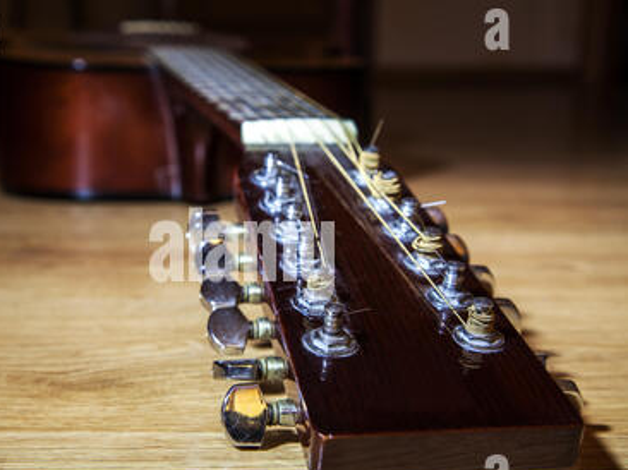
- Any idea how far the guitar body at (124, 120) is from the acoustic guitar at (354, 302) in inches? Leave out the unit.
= 18.3
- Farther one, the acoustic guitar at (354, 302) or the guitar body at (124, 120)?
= guitar body
